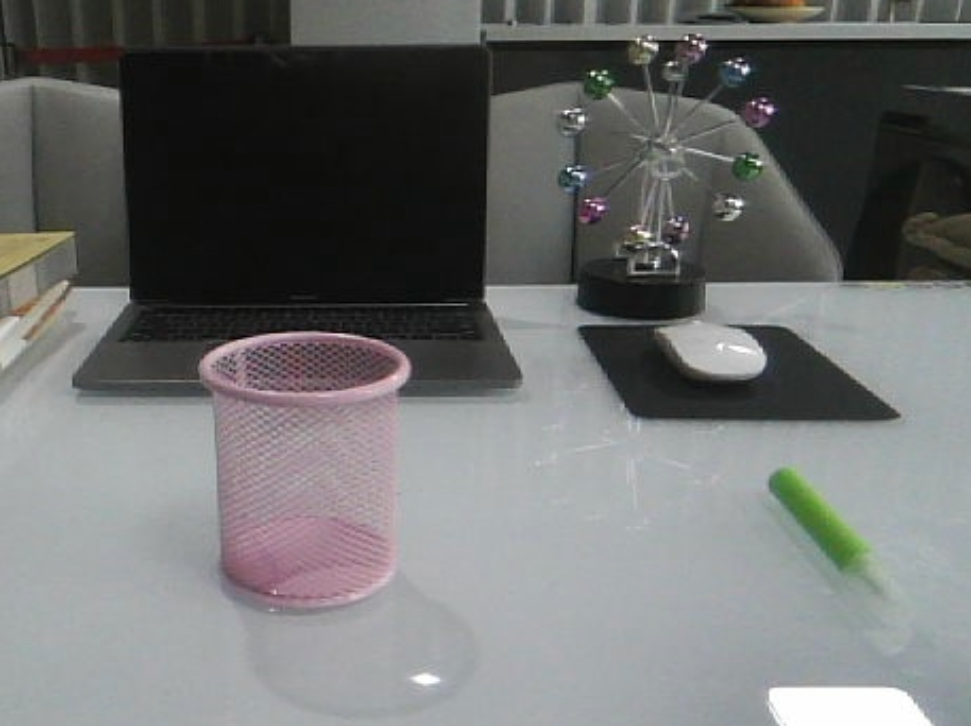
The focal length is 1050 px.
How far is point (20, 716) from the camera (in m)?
0.387
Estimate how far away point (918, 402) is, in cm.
68.8
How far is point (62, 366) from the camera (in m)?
0.783
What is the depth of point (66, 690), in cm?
40.1
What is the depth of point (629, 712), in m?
0.388
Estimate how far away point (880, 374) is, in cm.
74.4
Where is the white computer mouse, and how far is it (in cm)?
(697, 349), 70.6 cm
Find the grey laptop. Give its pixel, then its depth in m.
(317, 185), 0.864 m
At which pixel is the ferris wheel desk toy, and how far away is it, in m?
(640, 274), 0.875 m
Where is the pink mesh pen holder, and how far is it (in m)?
(307, 417), 0.413 m
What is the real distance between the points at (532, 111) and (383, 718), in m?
0.934
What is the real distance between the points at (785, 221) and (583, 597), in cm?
72.9
